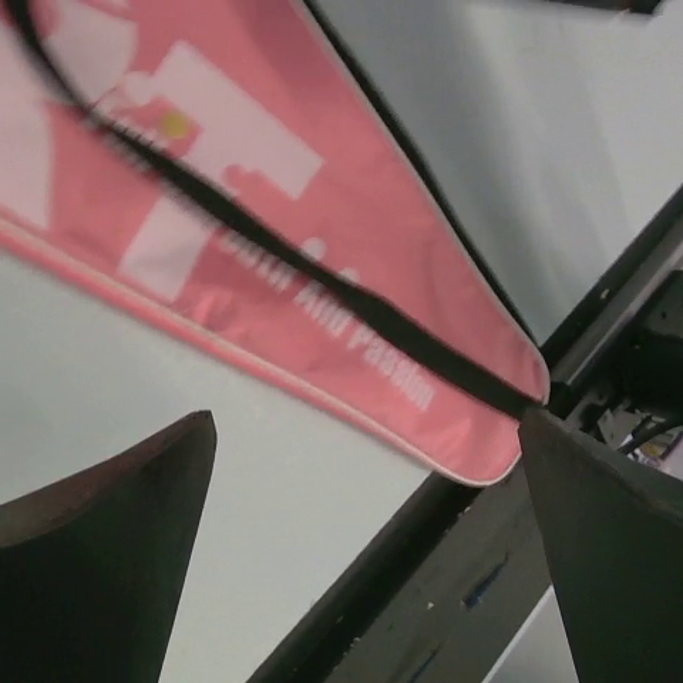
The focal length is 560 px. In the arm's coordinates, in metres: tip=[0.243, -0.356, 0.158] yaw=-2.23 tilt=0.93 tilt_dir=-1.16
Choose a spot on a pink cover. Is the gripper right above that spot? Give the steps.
Pink cover: at (235, 84)
Going straight down, the gripper lands at: (206, 355)
Offset right in the picture ≈ 0.018 m
Offset up in the picture ≈ 0.130 m
Picture right, in the arm's axes = (cos(yaw), sin(yaw)) = (cos(-2.23), sin(-2.23)) = (-0.612, -0.790)
Picture up, in the arm's axes = (-sin(yaw), cos(yaw)) = (0.790, -0.612)
Move = offset right × picture right + offset up × picture up = 0.018 × (-0.612, -0.790) + 0.130 × (0.790, -0.612) = (0.092, -0.094) m
Goal = tip + move = (0.243, -0.356) + (0.092, -0.094) = (0.335, -0.450) m
Length of the move = √(0.092² + (-0.094)²) = 0.132 m
Lined up (within 0.02 m)? 0.132 ≥ 0.02, so no
